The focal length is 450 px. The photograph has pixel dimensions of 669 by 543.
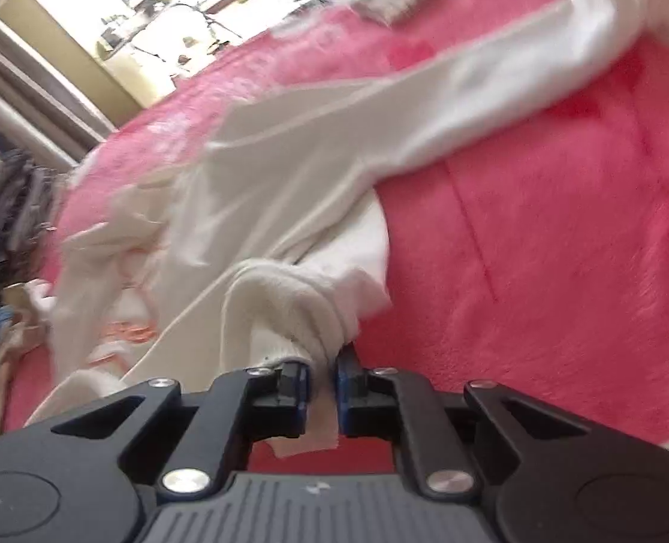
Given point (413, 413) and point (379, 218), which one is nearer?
point (413, 413)

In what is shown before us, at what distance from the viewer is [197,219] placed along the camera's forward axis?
15.37 inches

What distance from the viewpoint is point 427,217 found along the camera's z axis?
1.036 feet

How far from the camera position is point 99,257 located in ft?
1.47

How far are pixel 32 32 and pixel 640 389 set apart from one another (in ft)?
7.89

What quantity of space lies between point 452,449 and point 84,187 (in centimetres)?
85.4

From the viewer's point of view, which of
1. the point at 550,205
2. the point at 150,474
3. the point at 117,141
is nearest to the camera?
the point at 150,474

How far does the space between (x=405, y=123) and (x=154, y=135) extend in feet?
1.64

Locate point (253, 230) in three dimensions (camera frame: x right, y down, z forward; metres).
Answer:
(-0.067, -0.034, 0.364)

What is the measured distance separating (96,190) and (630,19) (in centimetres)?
78.6

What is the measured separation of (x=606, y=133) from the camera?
0.28 metres

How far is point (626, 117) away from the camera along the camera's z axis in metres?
0.28

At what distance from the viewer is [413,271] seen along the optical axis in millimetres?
296

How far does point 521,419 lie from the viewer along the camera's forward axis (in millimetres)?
80

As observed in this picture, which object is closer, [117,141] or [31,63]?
[117,141]

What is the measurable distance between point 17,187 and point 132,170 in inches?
10.53

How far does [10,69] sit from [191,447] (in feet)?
6.40

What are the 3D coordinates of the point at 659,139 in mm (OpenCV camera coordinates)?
(236, -93, 253)

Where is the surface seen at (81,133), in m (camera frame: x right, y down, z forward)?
(-1.052, -0.571, 1.593)

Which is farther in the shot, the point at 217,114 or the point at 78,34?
the point at 78,34

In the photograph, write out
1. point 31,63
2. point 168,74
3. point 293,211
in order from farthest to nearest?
point 168,74 > point 31,63 > point 293,211

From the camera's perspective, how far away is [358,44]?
51.0cm

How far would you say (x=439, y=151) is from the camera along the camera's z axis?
1.079ft
